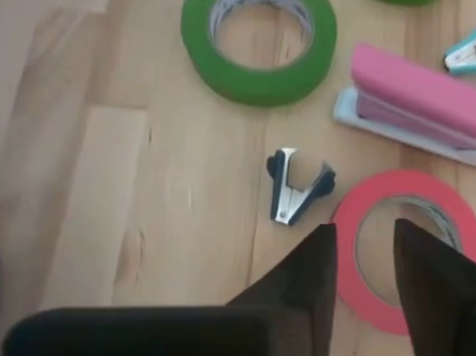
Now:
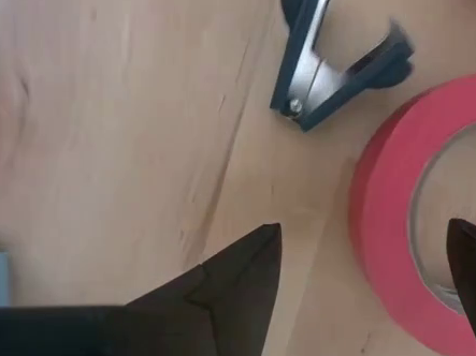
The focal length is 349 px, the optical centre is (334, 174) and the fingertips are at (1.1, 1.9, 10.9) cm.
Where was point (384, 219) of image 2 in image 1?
[341, 263]
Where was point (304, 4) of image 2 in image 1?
[278, 165]
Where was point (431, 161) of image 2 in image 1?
[358, 227]
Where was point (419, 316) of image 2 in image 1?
[375, 314]
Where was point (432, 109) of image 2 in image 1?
[353, 200]
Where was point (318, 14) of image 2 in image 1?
[286, 168]
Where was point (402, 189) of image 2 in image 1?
[346, 245]
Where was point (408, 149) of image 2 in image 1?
[344, 223]
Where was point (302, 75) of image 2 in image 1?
[283, 198]
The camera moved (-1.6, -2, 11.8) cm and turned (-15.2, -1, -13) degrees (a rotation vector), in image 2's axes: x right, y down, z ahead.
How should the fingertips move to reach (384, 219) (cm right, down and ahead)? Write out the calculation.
Same point in image 1: (341, 263)
Lens distortion: small
Corrected for the turn = (341, 263) rotated by (15.2, 1, 13) degrees = (337, 169)
Disparity in y = 169 - 219 = -50 px
Pixels from centre = 169 - 174 = -5 px
Depth = (focal length · move down - pixels from centre · move ahead) / disparity = (349 · (-2) - (-5) · 11.8) / (-50) = (-698 - (-59)) / (-50) = -639 / (-50) = 12.8 cm
Right of the camera = (x - centre x) · depth / focal length = (384 - 334) · 12.8 / 349 = 1.8 cm
Down from the camera = (y - centre y) · depth / focal length = (219 - 174) · 12.8 / 349 = 1.7 cm
From the fingertips = (right, down, depth) - fingertips = (1.8, 1.7, 12.8) - (1.1, 1.9, 10.9) = (0.7, -0.2, 1.9) cm
Between the fingers? no
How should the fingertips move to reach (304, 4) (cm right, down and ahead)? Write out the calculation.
Same point in image 1: (278, 165)
Lens distortion: small
Corrected for the turn = (278, 165) rotated by (15.2, 1, 13) degrees = (296, 58)
Disparity in y = 58 - 4 = 54 px
Pixels from centre = 58 - 174 = -116 px
Depth = (focal length · move down - pixels from centre · move ahead) / disparity = (349 · (-2) - (-116) · 11.8) / 54 = (-698 - (-1368.8)) / 54 = 670.8 / 54 = 12.4 cm
Right of the camera = (x - centre x) · depth / focal length = (304 - 334) · 12.4 / 349 = -1.1 cm
Down from the camera = (y - centre y) · depth / focal length = (4 - 174) · 12.4 / 349 = -6.0 cm
From the fingertips = (right, down, depth) - fingertips = (-1.1, -6.0, 12.4) - (1.1, 1.9, 10.9) = (-2.2, -7.9, 1.5) cm
Between the fingers? no
